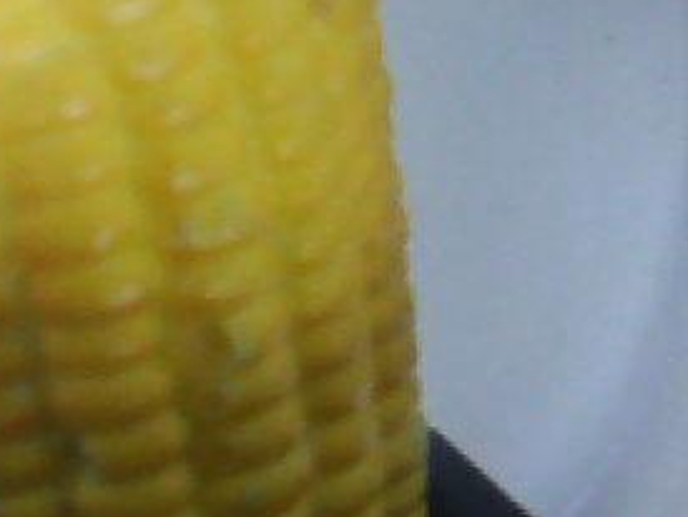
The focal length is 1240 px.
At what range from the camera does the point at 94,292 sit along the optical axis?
7.8 centimetres

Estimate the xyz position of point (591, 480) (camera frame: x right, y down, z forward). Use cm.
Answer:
(3.2, 2.9, 17.4)

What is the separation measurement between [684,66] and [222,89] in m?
0.10

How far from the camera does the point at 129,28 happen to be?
0.07 metres

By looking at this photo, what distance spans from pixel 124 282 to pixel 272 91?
0.051 feet

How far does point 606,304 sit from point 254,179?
0.322ft

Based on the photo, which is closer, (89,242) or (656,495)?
(89,242)

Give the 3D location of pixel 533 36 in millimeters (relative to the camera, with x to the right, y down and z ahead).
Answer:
(24, -28, 164)

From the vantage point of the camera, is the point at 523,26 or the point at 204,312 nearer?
the point at 204,312

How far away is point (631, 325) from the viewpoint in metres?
0.17

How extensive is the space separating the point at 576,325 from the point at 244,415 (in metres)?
0.10

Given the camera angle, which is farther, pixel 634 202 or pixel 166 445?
pixel 634 202

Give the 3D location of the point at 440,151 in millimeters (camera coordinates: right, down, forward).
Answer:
(13, -14, 170)

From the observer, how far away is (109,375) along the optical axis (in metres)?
0.08

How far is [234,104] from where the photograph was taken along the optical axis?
0.259ft

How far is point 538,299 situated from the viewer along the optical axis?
0.565 feet

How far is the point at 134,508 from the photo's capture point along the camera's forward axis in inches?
3.24

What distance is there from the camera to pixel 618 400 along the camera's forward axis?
172mm

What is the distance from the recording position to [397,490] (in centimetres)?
9.9

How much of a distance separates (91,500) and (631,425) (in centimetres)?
10.4
